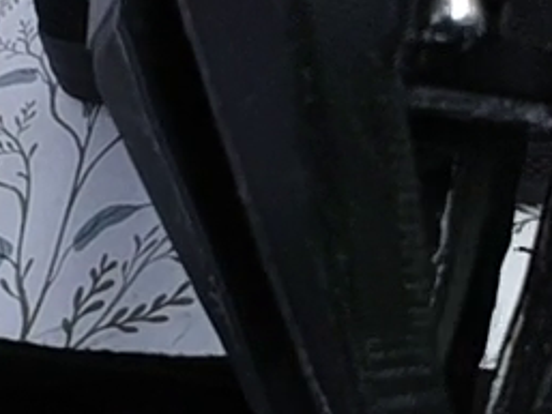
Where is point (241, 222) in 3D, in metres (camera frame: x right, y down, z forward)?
(-0.004, 0.002, 0.083)

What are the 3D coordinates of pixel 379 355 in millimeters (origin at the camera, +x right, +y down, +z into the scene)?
(10, 14, 69)

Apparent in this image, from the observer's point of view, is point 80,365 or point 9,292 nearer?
point 80,365

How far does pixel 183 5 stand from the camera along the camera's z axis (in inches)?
2.70

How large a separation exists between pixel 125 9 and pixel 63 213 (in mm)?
164

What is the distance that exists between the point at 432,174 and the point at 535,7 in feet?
0.13

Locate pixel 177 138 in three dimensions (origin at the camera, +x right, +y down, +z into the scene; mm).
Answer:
(-11, -8, 84)

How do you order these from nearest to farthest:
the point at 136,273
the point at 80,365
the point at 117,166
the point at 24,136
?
the point at 80,365, the point at 136,273, the point at 117,166, the point at 24,136

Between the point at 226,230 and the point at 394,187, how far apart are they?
2.4 centimetres

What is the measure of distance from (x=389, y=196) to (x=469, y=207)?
3.9 centimetres

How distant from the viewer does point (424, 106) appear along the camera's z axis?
7.9 cm

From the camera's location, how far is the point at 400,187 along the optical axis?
6.6 cm

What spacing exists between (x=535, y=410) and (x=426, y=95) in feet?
0.12

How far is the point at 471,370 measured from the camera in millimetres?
95

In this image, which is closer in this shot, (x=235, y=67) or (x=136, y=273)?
(x=235, y=67)

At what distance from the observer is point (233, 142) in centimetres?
6.9

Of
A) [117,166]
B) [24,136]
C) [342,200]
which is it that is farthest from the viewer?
[24,136]

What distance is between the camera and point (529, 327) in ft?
0.27

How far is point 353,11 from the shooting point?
0.06 meters

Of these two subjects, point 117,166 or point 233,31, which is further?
point 117,166

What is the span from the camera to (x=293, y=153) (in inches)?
2.48

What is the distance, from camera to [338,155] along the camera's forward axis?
6.2 cm
